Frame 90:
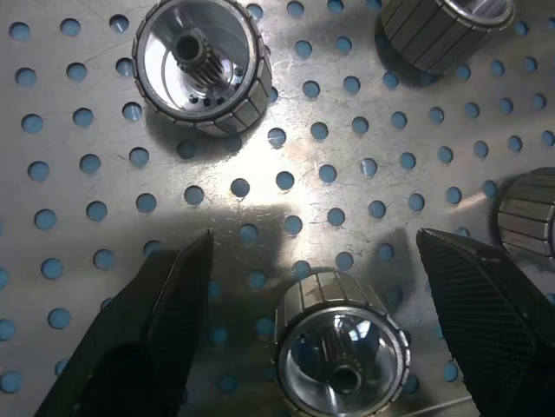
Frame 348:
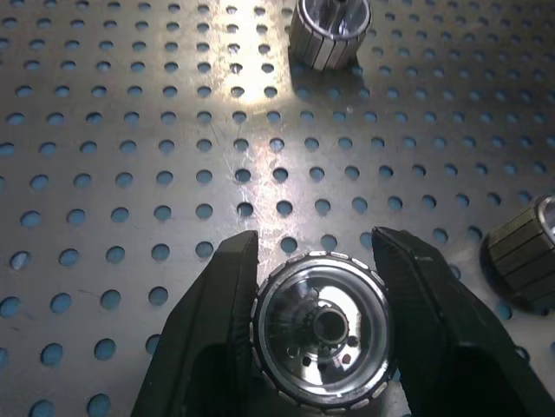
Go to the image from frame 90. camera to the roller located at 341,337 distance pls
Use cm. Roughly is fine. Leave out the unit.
9
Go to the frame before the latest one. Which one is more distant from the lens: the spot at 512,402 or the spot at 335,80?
spot at 335,80
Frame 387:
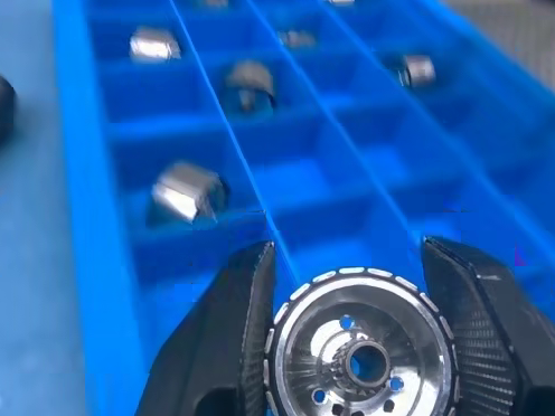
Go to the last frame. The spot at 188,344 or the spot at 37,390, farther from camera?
spot at 37,390
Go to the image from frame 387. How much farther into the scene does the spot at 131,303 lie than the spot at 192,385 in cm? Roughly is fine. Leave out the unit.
5
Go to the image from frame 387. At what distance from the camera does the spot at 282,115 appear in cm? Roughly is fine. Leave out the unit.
22
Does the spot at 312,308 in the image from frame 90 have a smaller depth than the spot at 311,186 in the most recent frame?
Yep.
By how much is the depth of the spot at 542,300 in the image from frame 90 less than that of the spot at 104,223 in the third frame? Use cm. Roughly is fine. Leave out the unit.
7
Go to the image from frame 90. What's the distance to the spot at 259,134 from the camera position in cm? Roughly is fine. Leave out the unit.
12
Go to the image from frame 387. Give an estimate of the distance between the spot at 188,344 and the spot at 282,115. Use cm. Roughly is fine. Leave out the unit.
17
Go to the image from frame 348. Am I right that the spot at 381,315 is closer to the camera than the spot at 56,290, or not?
Yep.
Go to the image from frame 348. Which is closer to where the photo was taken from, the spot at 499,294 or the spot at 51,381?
spot at 51,381
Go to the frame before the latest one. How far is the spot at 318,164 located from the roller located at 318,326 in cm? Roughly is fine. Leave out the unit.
8
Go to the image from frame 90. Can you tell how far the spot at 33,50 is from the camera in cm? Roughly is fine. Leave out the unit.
11
